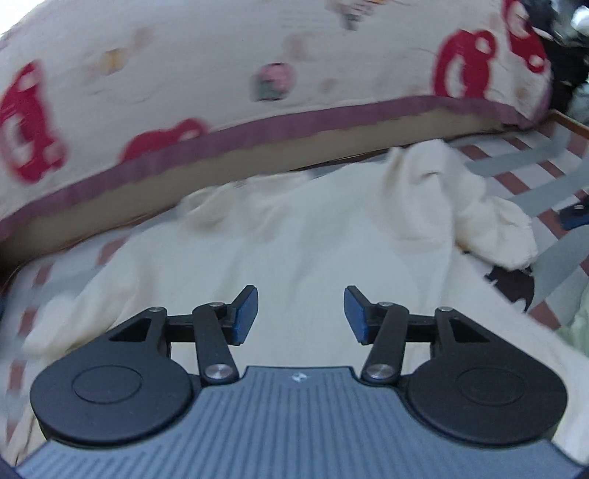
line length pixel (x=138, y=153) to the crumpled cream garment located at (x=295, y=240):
333 millimetres
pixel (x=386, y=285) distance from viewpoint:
320 millimetres
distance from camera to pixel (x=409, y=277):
321 millimetres
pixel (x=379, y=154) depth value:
568 millimetres
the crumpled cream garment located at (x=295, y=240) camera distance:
385 millimetres
